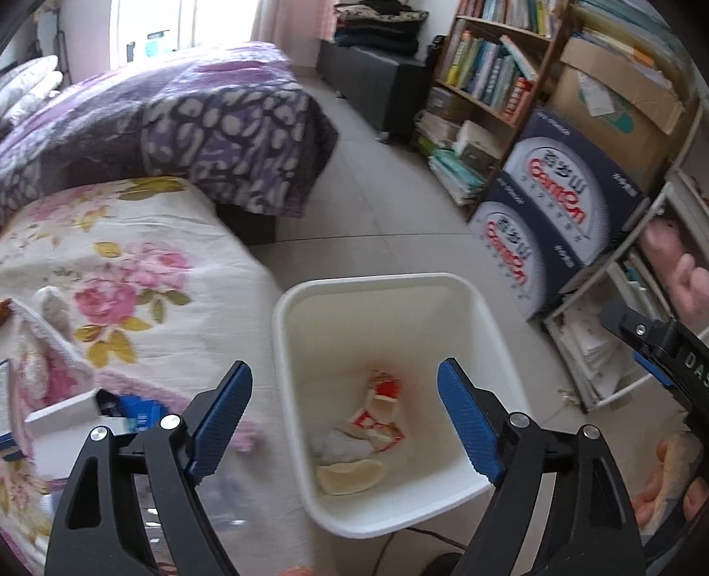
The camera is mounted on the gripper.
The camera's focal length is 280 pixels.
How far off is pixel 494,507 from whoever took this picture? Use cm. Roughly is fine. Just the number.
4

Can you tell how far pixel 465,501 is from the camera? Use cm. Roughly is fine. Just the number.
16

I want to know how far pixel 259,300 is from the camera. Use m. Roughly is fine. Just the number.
0.24

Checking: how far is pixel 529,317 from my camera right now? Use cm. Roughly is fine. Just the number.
64

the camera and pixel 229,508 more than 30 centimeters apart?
Nope

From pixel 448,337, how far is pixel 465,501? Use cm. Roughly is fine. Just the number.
21

